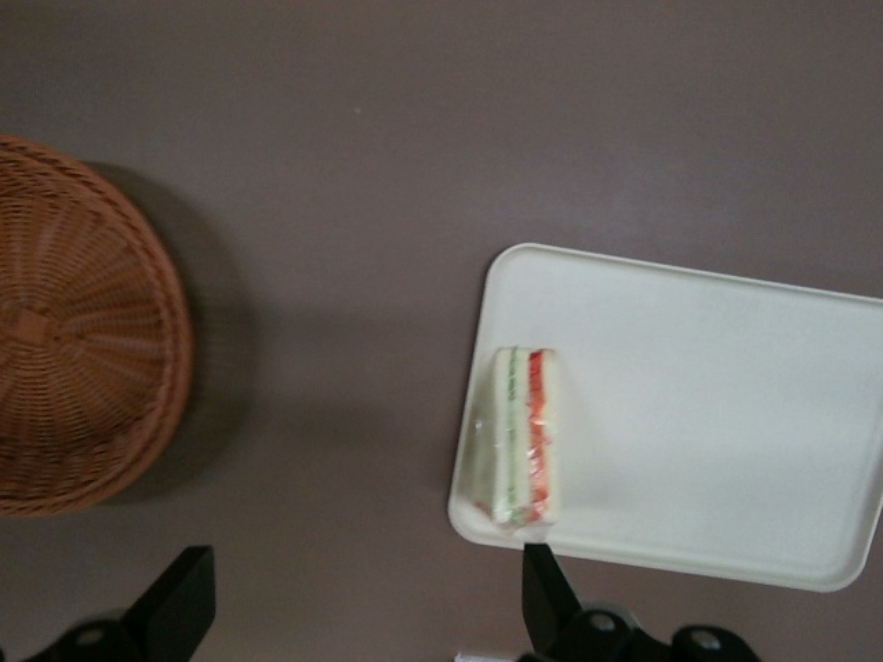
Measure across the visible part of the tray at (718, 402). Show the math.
Physical size ≈ 26.9 cm
Edges: (655, 567), (702, 272)
Size in pixels = √((702 - 655)² + (567 - 272)²) = 299 px
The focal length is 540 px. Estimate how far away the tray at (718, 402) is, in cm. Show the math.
Distance from the camera = focal length · physical size / size in pixels = 540 · 26.9 / 299 = 48.6 cm
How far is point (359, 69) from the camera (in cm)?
42.6
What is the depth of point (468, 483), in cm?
47.7
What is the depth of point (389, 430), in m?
0.47
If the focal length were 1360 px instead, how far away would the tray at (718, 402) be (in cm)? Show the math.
Distance from the camera = focal length · physical size / size in pixels = 1360 · 26.9 / 299 = 122.4 cm
